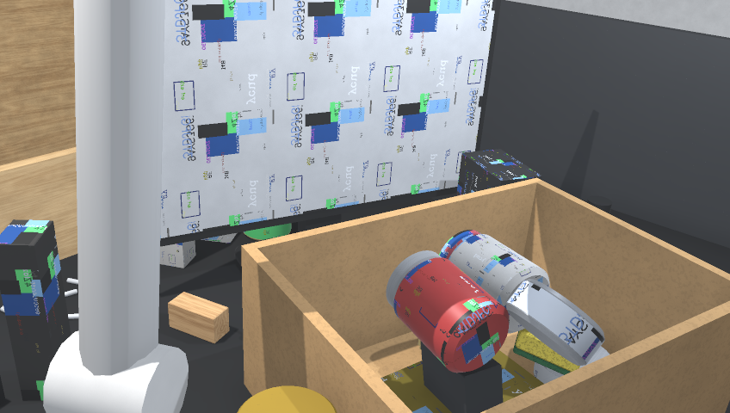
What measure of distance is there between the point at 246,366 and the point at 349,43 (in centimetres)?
40.3

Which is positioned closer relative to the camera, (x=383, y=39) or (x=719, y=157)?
(x=383, y=39)

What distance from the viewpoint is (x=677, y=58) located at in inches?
41.33

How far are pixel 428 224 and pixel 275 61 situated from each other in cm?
26.3

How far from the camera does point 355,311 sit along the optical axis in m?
0.757

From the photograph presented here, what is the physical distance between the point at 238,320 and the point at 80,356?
0.295m

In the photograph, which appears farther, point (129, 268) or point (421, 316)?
point (421, 316)

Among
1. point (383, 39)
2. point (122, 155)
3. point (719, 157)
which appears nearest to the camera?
point (122, 155)

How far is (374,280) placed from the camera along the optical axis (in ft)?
2.476

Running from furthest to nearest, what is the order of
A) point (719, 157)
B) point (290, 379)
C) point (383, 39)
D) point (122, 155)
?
point (719, 157) > point (383, 39) > point (290, 379) > point (122, 155)

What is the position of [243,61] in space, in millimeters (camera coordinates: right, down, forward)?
(-140, -167, 778)

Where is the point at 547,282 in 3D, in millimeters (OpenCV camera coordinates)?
(182, 76, 675)

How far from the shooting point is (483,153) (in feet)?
3.091

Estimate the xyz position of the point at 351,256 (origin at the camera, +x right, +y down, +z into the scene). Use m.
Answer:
(-0.014, 0.054, 0.721)

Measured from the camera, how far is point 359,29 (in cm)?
83.2

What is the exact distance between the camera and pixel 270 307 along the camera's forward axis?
0.617 m

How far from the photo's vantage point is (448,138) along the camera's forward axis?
38.24 inches

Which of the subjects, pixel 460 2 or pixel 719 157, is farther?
pixel 719 157

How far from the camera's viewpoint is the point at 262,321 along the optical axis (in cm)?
64.3

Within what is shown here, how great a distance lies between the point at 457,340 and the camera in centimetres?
57.9

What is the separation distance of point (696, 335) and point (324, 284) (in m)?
0.356

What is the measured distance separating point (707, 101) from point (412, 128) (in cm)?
47.7

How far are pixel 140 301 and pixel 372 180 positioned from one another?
0.463m
